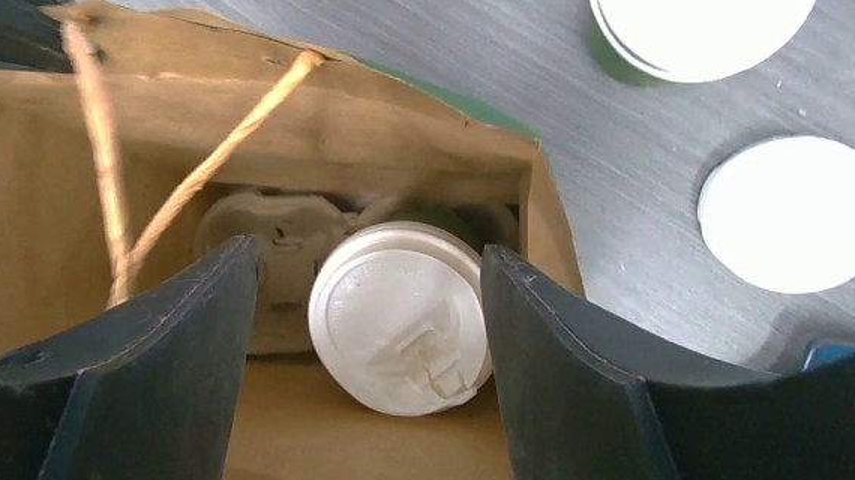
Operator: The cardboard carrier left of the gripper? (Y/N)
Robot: Y
